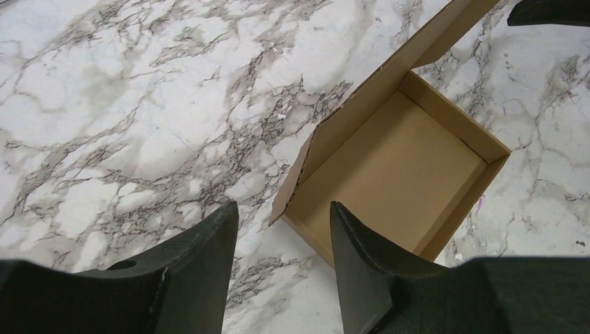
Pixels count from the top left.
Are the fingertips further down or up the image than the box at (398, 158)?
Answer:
In the image, the fingertips appear further down.
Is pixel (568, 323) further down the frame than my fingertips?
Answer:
Yes.
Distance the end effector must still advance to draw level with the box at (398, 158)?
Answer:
Still 12.8 cm.
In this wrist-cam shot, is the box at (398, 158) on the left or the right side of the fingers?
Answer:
Hmm, right.
